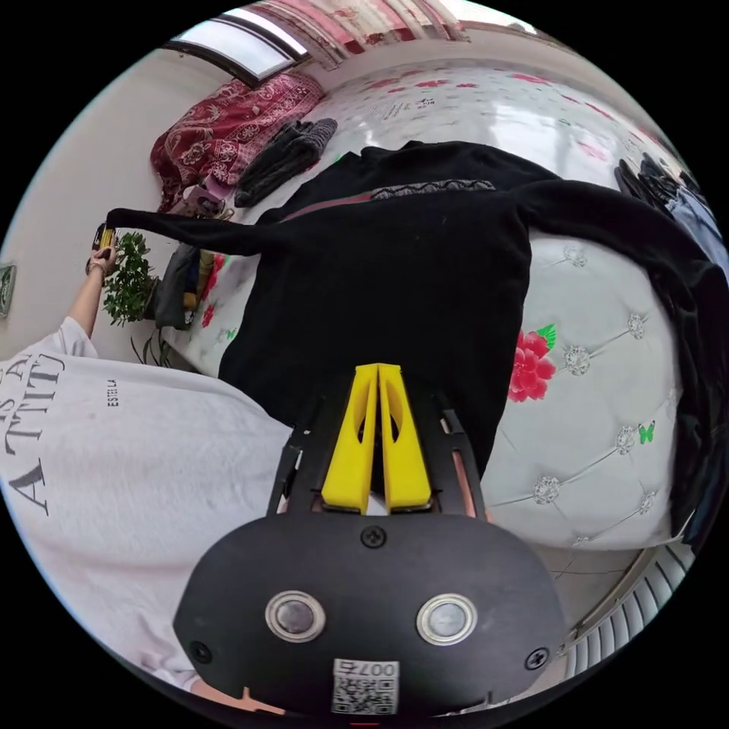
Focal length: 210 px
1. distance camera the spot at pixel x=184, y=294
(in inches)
24.6 inches
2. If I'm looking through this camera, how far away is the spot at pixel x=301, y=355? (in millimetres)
376 millimetres
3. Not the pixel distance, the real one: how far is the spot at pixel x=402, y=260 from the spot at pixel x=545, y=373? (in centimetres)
26.5 centimetres
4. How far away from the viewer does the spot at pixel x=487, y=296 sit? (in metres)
0.247 metres
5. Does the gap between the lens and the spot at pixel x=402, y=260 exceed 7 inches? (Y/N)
Y
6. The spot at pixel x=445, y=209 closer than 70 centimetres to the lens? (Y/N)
Y
